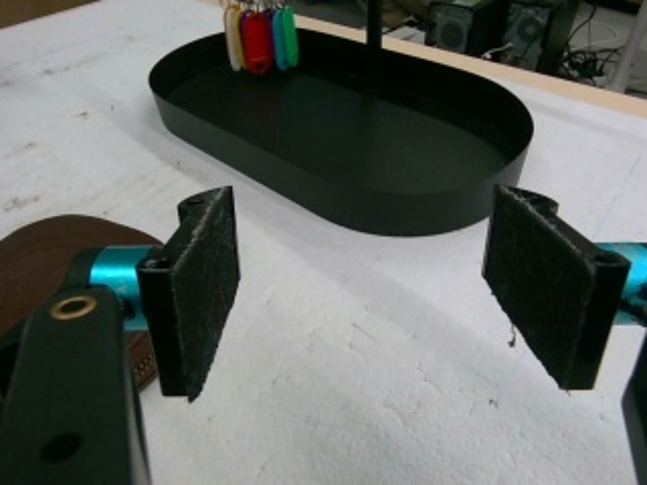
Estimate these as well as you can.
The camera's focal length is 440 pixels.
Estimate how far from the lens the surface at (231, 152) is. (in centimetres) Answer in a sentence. The surface at (231, 152) has a depth from the camera of 28.0 centimetres.
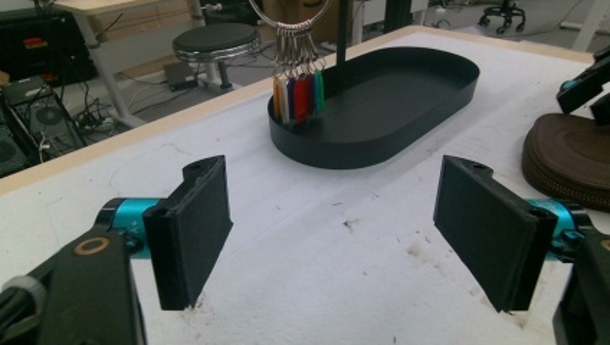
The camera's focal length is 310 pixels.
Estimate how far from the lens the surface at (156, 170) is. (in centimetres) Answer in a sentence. The surface at (156, 170) has a depth from the camera of 30.6 centimetres.
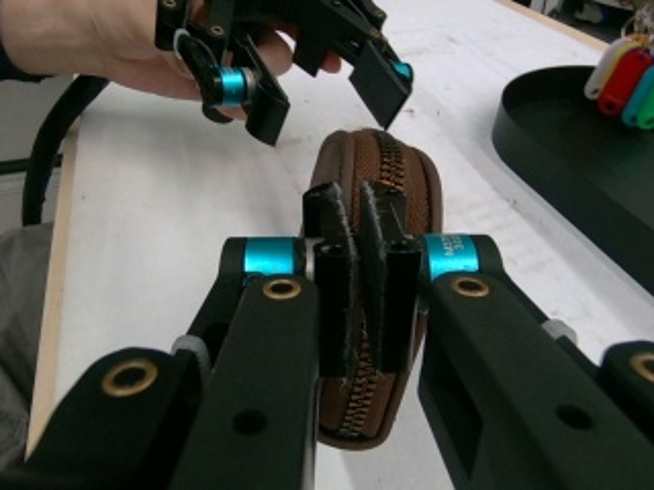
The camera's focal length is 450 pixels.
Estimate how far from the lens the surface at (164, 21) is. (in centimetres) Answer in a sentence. The surface at (164, 21) has a depth from the camera of 18.6 centimetres.
